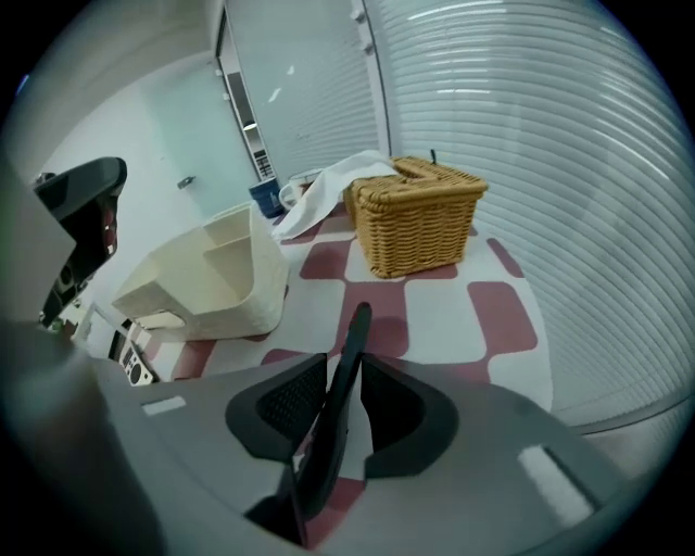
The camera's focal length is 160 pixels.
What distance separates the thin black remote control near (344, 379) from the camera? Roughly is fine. Roughly 9 cm
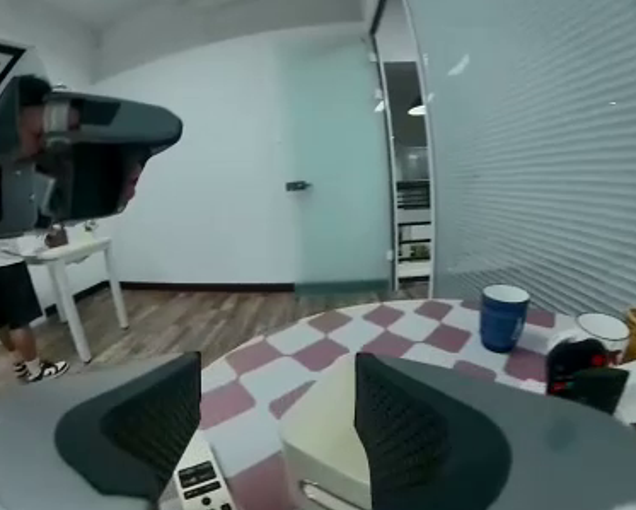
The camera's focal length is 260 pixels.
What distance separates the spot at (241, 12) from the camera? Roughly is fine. Roughly 183 cm
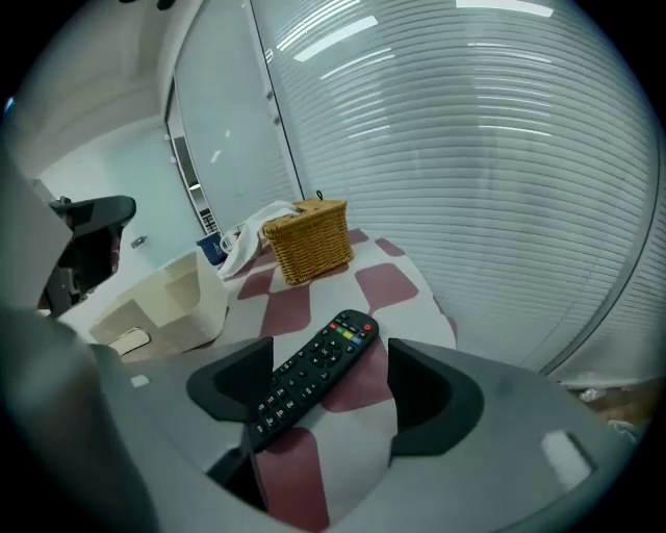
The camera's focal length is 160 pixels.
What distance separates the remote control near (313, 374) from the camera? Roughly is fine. Roughly 10 cm
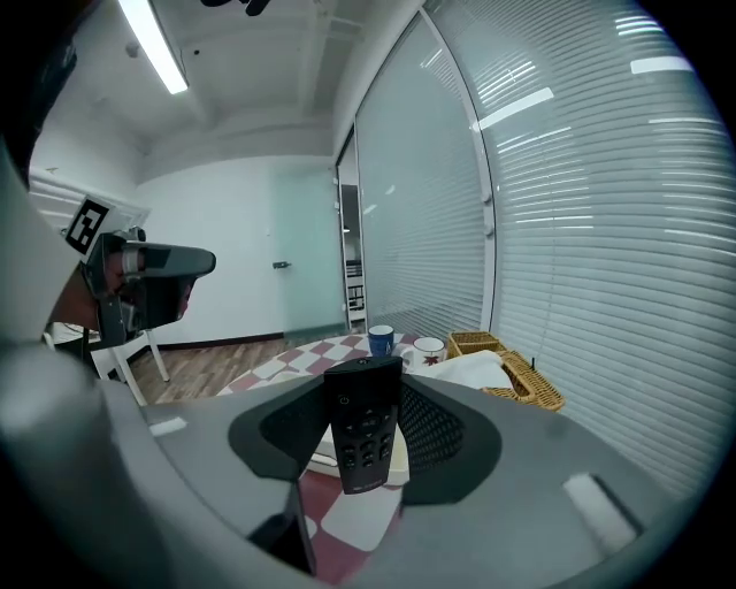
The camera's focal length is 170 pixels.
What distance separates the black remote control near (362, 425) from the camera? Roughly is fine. Roughly 9 cm
